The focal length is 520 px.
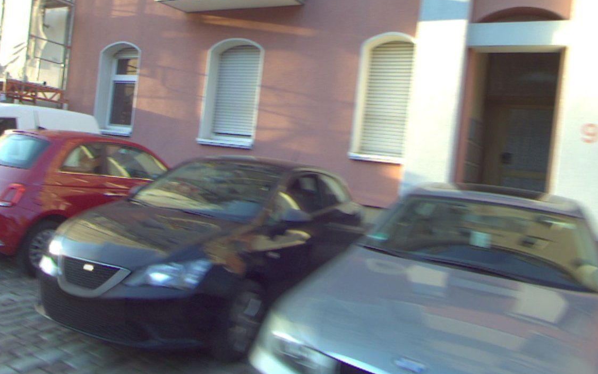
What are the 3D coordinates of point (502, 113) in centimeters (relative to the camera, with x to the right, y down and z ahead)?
(374, -131, 995)

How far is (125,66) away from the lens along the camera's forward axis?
12.6 metres

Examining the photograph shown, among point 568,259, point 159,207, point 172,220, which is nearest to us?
point 172,220

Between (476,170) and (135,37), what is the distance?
769cm

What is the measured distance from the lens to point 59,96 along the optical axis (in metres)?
11.9

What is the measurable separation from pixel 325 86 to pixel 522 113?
143 inches

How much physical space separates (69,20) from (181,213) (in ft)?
33.7

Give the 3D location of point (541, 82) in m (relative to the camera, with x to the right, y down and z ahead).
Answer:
(4.34, -1.81, 9.68)

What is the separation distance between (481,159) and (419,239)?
19.4 ft

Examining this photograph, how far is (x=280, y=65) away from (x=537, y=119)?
15.5 ft

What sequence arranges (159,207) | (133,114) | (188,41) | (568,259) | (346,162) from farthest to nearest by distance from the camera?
(133,114), (188,41), (346,162), (568,259), (159,207)

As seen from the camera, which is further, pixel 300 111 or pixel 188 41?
pixel 188 41

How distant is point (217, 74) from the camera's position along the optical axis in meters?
10.8

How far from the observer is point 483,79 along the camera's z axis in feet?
32.6

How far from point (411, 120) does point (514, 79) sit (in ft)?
9.47

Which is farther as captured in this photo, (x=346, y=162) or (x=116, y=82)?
(x=116, y=82)

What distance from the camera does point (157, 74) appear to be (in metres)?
11.1

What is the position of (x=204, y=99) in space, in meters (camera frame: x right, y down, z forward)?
(-1.93, -1.71, 10.51)

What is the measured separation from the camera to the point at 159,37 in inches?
437

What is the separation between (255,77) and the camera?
10387mm

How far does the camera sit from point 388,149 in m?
9.09

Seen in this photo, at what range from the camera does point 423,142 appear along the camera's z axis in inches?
322

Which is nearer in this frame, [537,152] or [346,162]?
[346,162]
